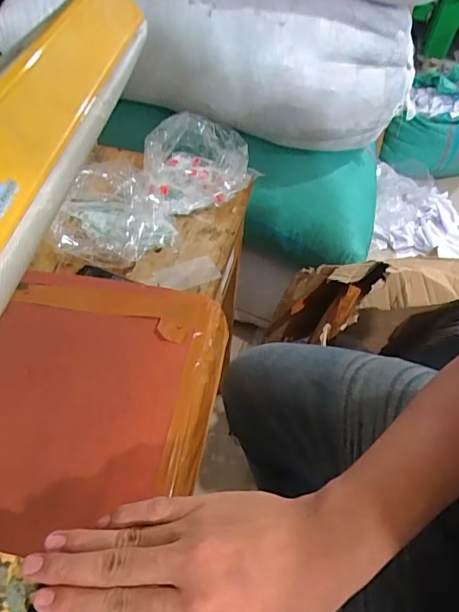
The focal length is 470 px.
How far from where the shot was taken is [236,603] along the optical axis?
0.26 metres

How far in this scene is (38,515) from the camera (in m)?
0.35

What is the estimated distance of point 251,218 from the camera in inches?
45.80

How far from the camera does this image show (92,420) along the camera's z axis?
40.3 centimetres

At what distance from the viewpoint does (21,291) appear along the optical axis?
488 mm

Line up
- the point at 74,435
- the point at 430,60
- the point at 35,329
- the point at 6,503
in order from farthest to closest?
1. the point at 430,60
2. the point at 35,329
3. the point at 74,435
4. the point at 6,503

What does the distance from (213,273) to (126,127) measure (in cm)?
58.9

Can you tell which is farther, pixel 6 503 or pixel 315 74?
pixel 315 74

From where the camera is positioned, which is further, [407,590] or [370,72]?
[370,72]

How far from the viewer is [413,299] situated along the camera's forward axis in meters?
1.01

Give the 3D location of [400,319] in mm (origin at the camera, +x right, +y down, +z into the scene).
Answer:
(450, 35, 1230)

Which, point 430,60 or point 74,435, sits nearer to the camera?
point 74,435

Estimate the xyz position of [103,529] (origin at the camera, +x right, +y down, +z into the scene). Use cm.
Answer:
(-8.4, 14.9, 31.4)

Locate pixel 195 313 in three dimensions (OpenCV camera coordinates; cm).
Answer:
(-3.5, 0.8, 47.7)

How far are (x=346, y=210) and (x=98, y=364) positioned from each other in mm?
901

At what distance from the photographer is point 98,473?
0.37 metres

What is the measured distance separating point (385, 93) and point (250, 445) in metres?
0.75

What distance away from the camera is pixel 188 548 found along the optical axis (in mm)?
279

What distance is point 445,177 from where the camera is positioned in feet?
6.33

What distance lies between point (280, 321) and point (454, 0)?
2.03 metres

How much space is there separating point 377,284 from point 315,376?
1.437 ft

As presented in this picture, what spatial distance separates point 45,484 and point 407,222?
5.553 feet

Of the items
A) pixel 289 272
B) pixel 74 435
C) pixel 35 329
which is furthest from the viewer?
pixel 289 272
